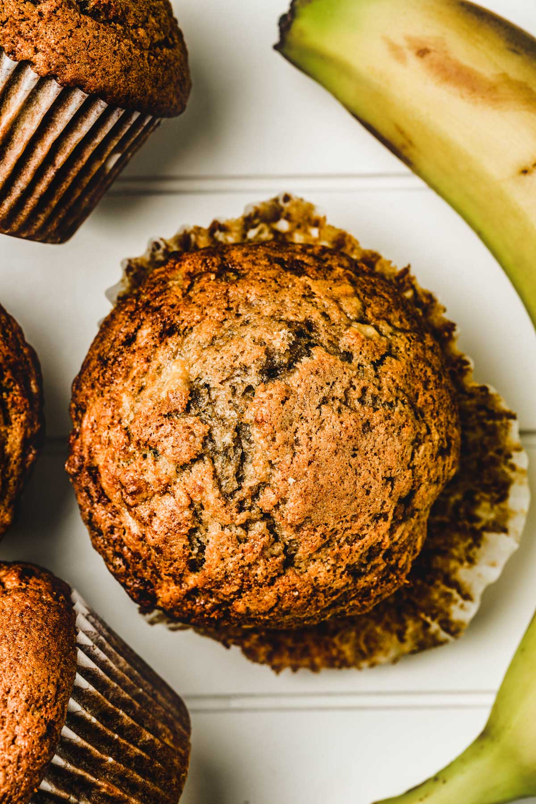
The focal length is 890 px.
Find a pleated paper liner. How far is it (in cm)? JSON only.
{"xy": [455, 513], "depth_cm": 18.8}
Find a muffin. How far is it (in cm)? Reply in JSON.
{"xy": [289, 444], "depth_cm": 15.2}
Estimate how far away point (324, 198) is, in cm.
19.1
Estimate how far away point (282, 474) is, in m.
0.15
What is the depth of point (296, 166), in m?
0.19
